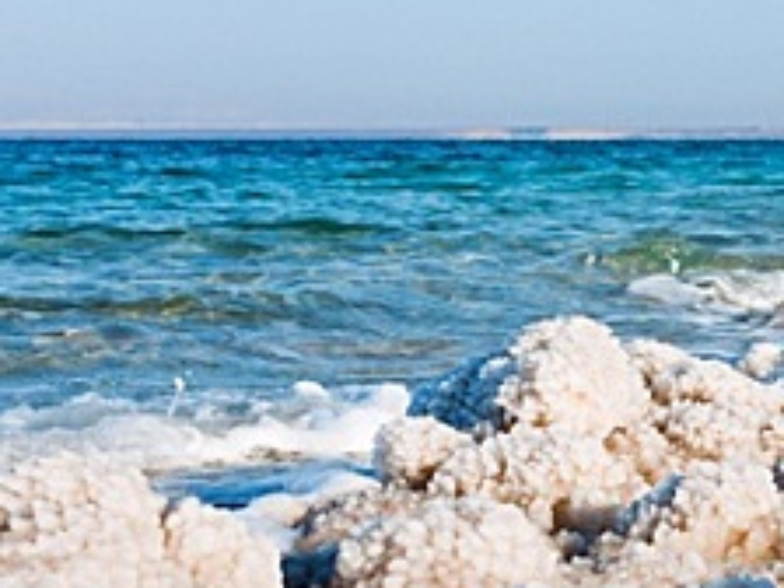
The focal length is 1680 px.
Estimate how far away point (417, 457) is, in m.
4.770
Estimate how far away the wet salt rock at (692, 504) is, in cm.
380.5
